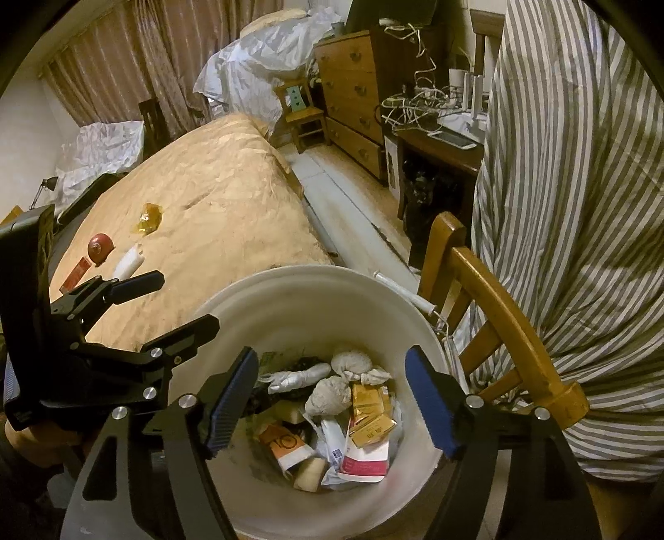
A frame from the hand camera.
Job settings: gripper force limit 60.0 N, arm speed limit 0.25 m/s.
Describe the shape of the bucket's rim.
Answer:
The bucket's rim is round.
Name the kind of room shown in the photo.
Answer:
A cluttered bedroom
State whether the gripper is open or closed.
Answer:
The gripper is open.
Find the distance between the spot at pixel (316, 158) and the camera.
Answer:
1646 millimetres
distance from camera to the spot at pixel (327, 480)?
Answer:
263 millimetres
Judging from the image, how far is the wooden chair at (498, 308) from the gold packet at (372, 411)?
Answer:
194 millimetres
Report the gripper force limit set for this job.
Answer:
The gripper force limit is 60.0 N.
